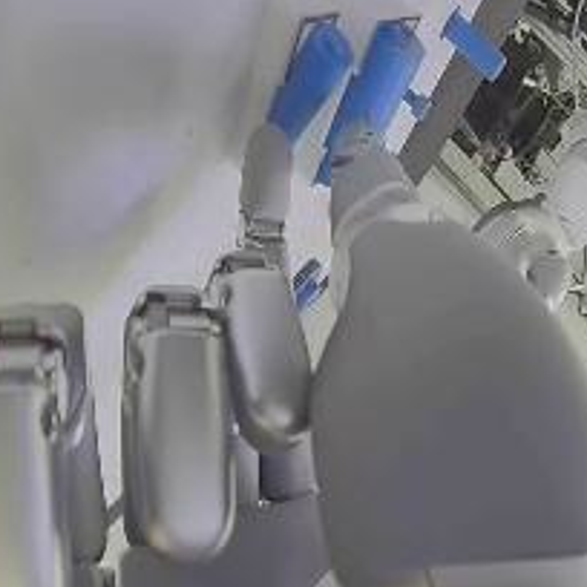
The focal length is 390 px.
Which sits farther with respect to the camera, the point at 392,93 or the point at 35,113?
the point at 392,93

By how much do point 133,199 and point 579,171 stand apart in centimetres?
40.8

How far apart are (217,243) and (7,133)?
112 millimetres

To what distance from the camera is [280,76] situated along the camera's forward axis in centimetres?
11.9

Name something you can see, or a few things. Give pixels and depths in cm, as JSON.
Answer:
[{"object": "block", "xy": [306, 79], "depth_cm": 11.2}]

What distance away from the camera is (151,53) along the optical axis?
0.080m

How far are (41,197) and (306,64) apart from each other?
8.0 cm

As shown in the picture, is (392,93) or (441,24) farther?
(441,24)

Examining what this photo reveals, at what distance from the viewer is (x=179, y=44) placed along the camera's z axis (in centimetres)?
8.5

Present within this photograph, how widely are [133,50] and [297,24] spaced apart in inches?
2.02

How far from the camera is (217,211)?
6.08 inches

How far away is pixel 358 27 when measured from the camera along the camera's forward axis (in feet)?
0.389

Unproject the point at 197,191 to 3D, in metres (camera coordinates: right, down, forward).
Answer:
(-0.034, -0.029, 0.133)

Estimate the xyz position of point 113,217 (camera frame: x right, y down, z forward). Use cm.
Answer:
(-5.3, -1.7, 10.6)

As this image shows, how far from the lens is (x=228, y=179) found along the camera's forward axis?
14.6 cm

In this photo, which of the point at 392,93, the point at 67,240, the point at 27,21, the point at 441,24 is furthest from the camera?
the point at 441,24

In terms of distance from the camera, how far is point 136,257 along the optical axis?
0.421 feet

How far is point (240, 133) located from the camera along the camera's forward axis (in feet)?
0.430
